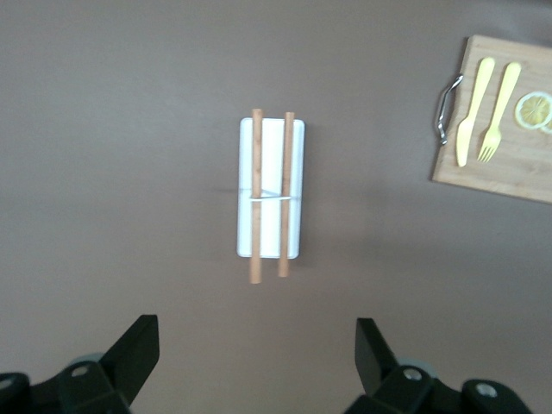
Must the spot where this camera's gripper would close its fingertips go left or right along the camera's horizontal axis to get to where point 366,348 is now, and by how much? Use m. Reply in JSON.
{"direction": "right", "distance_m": 0.045}

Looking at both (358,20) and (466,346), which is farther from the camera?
(466,346)

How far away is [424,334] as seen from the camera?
62.8cm

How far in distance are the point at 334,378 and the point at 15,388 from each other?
635mm

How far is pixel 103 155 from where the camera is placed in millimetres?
576

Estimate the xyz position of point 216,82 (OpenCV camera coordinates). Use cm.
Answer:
(-10.5, -21.4, 55.7)

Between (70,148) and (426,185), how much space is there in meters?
0.623

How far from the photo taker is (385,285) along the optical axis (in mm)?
613

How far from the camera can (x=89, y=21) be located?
54.1 centimetres

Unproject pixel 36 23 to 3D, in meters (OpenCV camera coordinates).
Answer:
(-0.395, -0.305, 0.542)

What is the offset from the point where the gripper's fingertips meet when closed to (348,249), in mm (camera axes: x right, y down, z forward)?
(137, 8, 438)

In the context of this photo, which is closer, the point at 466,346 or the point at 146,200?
the point at 146,200

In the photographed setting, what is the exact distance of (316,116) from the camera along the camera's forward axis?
0.565 metres

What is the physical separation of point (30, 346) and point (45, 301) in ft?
0.322

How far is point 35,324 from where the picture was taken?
24.67 inches

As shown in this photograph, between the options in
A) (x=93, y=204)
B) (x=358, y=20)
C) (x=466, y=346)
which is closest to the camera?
(x=358, y=20)

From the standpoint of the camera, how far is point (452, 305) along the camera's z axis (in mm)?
618

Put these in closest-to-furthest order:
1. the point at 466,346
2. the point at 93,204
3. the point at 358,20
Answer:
the point at 358,20 → the point at 93,204 → the point at 466,346

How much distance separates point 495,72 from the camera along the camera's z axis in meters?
0.538

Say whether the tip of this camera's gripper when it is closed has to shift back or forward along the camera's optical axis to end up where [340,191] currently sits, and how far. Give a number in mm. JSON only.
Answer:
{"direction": "forward", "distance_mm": 421}

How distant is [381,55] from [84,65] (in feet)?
1.624

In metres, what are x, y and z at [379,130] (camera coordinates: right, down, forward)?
(0.171, -0.136, 0.568)

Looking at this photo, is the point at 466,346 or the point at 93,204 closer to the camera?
the point at 93,204

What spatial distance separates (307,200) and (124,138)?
33.3 cm

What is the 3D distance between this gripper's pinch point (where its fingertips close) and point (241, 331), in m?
0.496

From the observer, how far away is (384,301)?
0.618 meters

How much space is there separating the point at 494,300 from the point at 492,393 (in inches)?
25.04
